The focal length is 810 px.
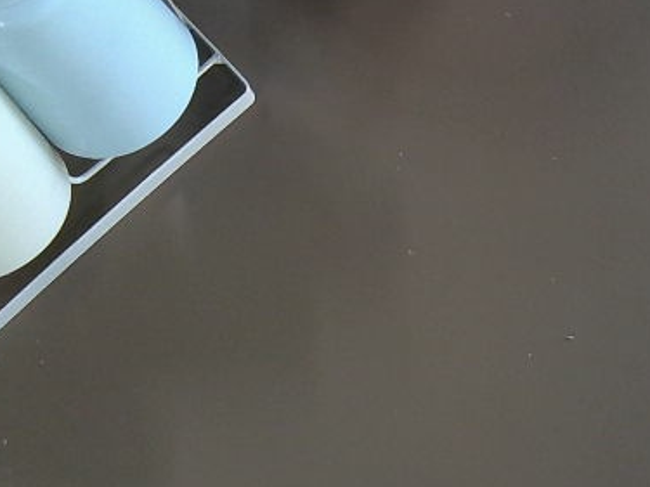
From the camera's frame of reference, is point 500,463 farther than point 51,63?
Yes

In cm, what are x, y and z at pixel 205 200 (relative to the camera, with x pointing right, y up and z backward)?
(-6.1, 2.2, -42.5)

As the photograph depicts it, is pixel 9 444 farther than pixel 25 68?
Yes

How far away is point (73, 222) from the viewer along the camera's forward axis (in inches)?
16.85

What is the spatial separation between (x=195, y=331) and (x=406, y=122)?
153 millimetres

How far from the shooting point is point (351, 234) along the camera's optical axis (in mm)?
413

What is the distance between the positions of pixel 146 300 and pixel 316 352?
9.1 cm

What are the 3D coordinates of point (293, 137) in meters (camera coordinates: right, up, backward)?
(-0.016, 0.055, -0.426)

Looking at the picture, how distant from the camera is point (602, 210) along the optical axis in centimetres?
40.0

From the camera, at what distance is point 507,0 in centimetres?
42.5

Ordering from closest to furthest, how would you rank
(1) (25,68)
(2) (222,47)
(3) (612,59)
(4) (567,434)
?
(1) (25,68) < (4) (567,434) < (3) (612,59) < (2) (222,47)

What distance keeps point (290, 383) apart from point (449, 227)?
0.112m

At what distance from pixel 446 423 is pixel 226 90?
20.5cm

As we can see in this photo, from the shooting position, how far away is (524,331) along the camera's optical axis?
39.4 cm

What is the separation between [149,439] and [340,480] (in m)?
0.097

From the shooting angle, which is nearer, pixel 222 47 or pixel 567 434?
pixel 567 434

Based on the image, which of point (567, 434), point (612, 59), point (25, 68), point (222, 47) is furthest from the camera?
point (222, 47)

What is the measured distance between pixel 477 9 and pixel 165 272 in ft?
0.702

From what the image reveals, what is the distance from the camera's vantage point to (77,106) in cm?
31.4

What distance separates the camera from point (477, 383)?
1.287ft

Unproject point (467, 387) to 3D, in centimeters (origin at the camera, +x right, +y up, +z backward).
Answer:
(7.0, -7.1, -39.2)

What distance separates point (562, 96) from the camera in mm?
413

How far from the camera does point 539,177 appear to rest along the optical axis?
1.334ft
